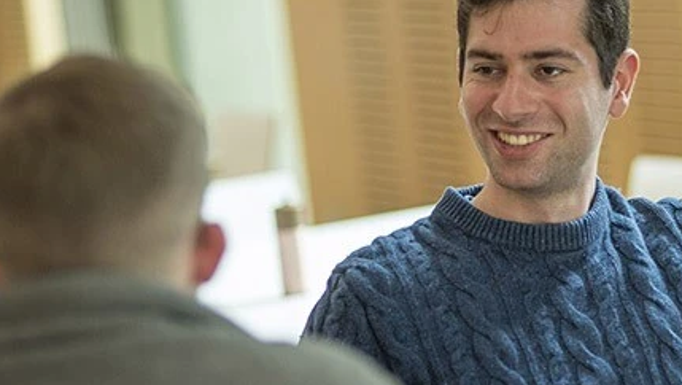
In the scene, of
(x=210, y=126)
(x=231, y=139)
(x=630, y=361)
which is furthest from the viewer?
(x=210, y=126)

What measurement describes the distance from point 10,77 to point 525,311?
41.1 ft

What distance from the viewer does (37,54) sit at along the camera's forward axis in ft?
53.5

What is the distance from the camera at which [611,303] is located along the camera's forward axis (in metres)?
4.15

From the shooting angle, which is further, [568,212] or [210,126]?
[210,126]

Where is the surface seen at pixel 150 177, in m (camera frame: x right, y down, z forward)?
(-0.14, -0.01, 2.37)

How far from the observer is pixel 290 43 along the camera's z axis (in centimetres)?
1213

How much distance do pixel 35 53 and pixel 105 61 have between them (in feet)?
45.6

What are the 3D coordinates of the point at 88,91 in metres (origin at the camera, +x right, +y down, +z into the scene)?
(-0.19, -0.08, 2.42)

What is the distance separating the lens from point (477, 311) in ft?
13.4

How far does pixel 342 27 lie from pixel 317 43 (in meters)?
0.29

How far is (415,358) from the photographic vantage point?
401 cm

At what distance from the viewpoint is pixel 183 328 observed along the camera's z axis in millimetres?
2269

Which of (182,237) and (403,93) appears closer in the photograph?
(182,237)

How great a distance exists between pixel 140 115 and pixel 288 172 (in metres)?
10.6

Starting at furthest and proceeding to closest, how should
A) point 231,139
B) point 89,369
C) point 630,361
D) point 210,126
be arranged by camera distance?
point 210,126 > point 231,139 > point 630,361 > point 89,369

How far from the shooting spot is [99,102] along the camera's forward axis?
2404mm

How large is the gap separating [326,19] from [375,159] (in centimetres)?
56

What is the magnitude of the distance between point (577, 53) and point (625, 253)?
0.28 meters

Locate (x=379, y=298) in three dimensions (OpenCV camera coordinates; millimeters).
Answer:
(49, 136, 4060)

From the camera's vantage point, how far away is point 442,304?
161 inches

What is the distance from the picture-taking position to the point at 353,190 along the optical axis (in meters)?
12.0
